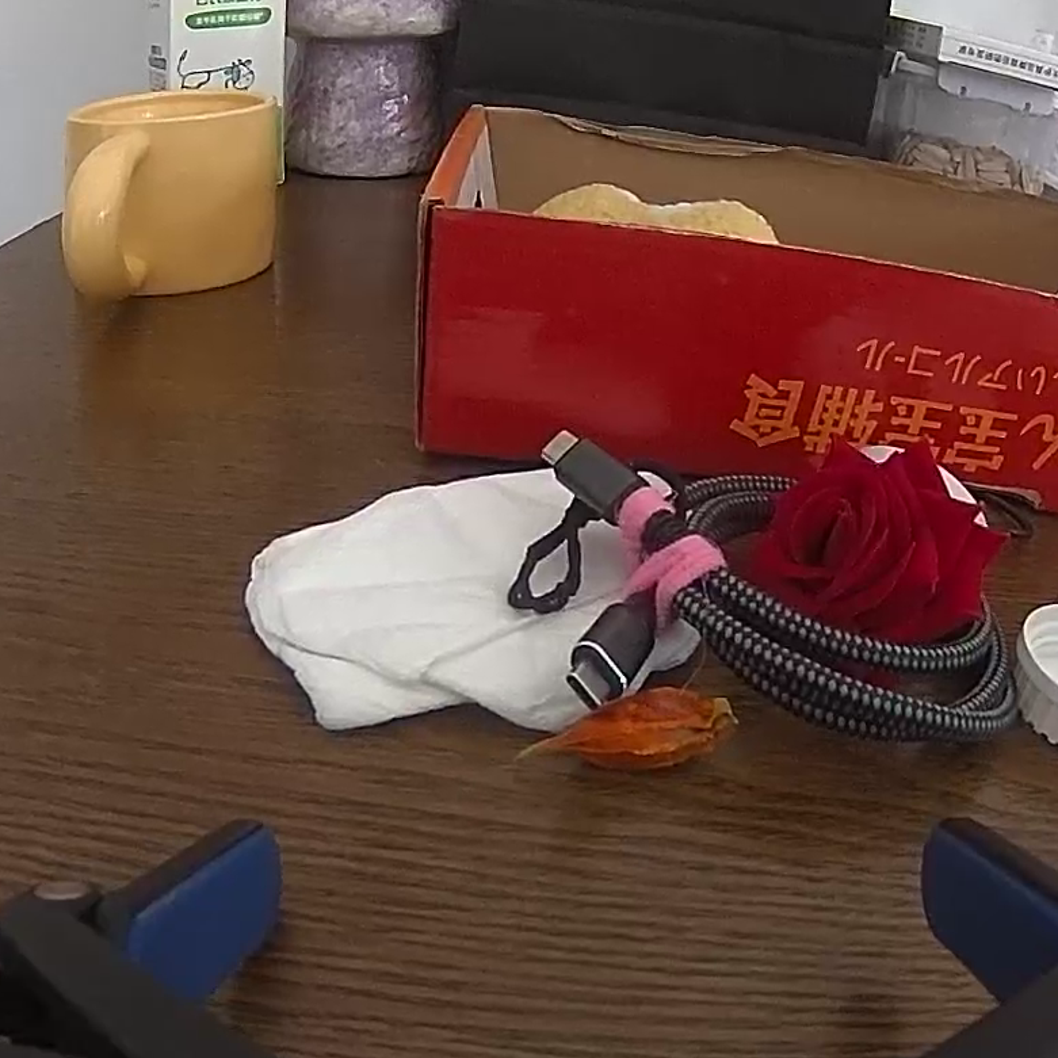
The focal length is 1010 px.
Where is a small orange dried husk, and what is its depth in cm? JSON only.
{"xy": [644, 729], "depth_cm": 18.4}
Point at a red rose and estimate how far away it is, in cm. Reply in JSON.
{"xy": [881, 543], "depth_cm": 20.3}
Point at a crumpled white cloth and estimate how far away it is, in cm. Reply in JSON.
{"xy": [420, 611], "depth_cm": 20.4}
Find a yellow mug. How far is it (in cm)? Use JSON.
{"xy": [172, 212], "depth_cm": 36.4}
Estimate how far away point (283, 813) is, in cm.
17.1
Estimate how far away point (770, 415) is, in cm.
27.5
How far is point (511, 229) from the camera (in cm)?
24.1
